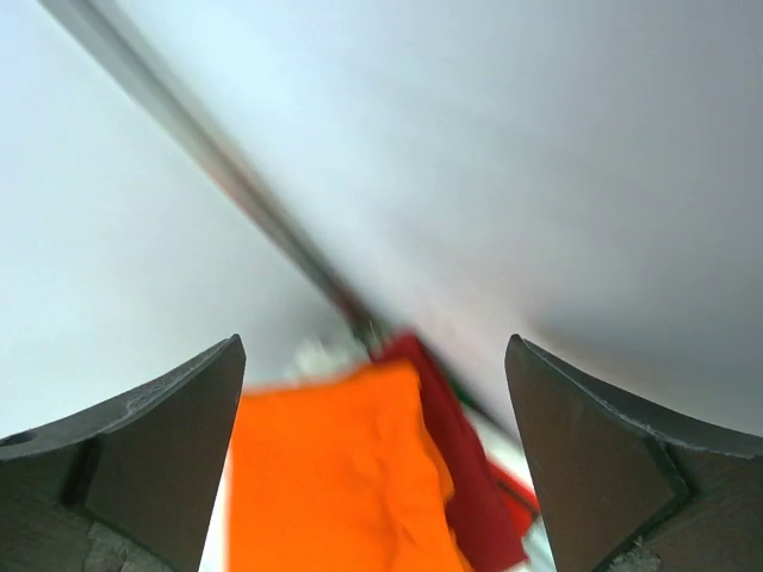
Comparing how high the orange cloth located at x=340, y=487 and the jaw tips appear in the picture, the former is lower.
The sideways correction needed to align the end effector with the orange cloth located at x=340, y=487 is 2.7 centimetres left.
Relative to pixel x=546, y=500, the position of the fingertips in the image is higher.
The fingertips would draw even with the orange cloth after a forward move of 2.9 centimetres.
